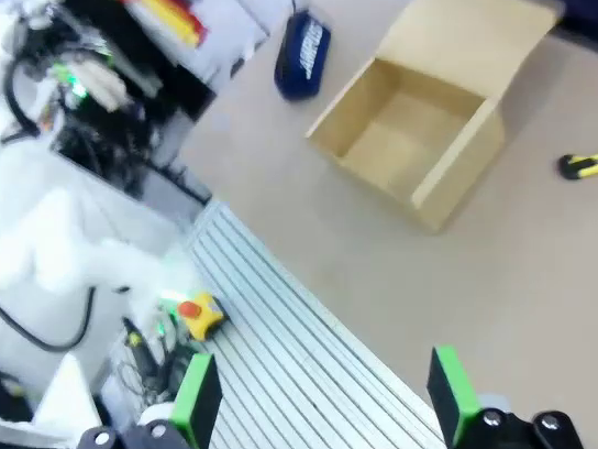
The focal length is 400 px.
Say which is more distant from the camera: the point at (x=96, y=199) or the point at (x=180, y=220).
Answer: the point at (x=180, y=220)
Tell me the distance from the camera to the point at (x=331, y=373). I need it in m.
Answer: 0.68 m
Measure how far the point at (x=130, y=18) and the point at (x=331, y=373) are from each other. I need it in m.
Answer: 1.77 m
